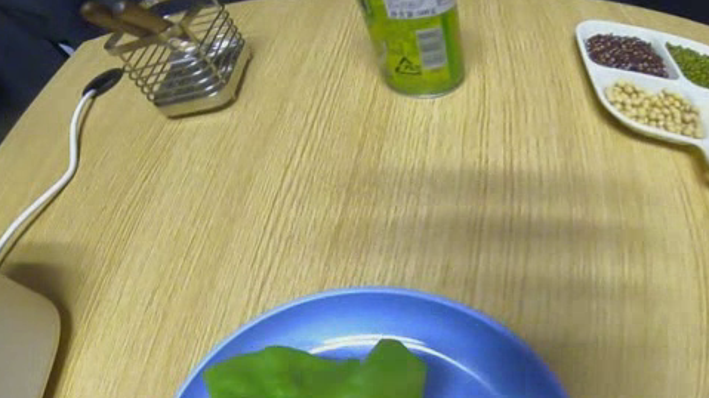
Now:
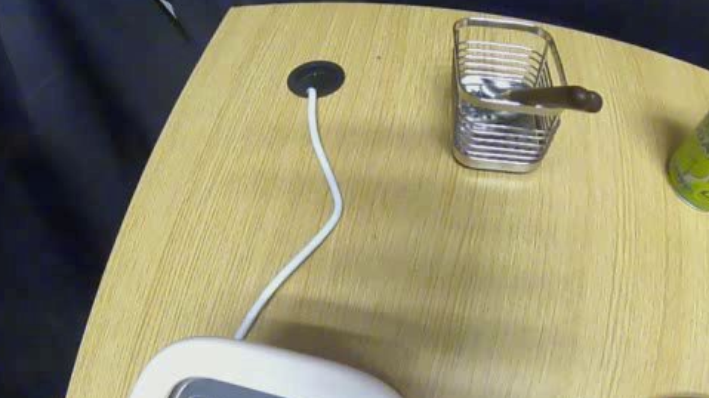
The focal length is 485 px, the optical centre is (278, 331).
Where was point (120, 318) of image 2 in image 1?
out of view
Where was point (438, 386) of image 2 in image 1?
[95, 304]
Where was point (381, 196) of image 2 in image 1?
[103, 156]
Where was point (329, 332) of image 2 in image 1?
[38, 267]
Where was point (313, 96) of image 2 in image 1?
[89, 96]
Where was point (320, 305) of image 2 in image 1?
[39, 246]
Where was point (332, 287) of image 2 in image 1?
[50, 231]
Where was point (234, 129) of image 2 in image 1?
[40, 132]
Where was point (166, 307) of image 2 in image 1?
out of view
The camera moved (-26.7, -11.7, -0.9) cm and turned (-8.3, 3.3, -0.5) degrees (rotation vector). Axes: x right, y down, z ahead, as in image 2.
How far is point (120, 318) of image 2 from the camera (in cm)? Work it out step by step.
In image 1: out of view, so can't triangulate
Estimated depth ≈ 42.7 cm
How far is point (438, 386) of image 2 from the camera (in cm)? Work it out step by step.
In image 1: (95, 304)
Lens distortion: too large to triangulate
Estimated depth ≈ 33.0 cm
